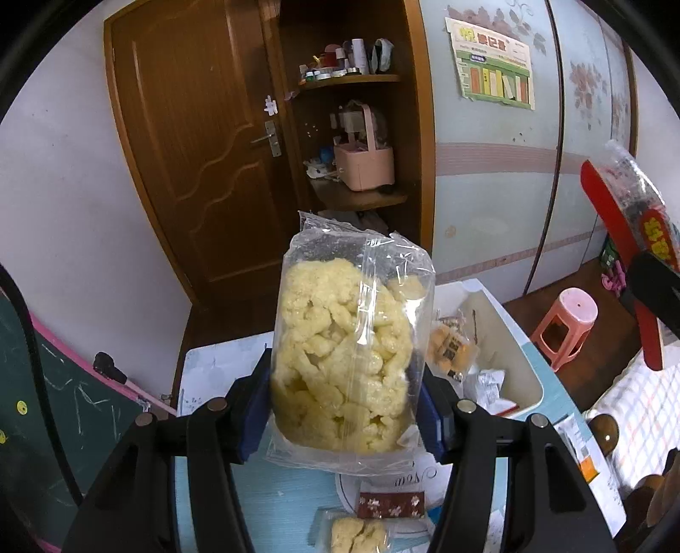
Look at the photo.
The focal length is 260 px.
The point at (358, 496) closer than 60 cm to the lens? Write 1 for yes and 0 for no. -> 1
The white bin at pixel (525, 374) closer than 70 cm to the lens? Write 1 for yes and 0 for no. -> 1
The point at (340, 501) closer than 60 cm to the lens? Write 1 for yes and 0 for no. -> 1
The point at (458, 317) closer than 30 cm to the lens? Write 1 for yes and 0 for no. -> 0
